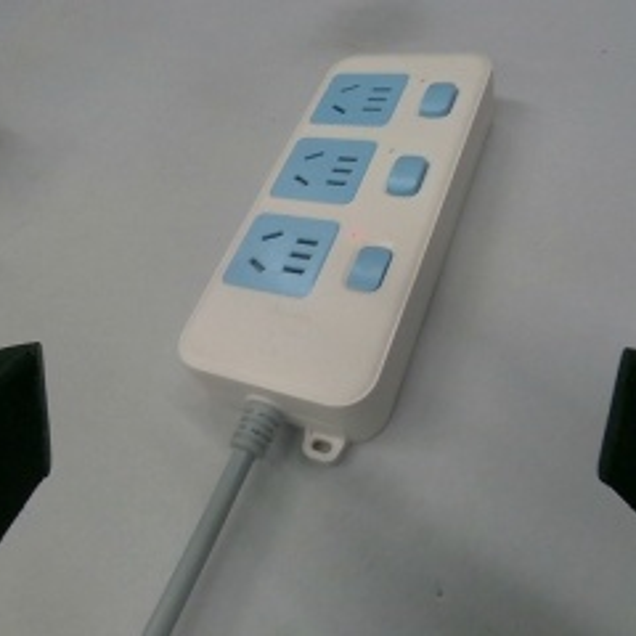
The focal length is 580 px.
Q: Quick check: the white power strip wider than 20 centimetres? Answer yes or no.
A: No.
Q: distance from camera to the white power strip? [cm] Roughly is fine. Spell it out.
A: Eighteen centimetres.
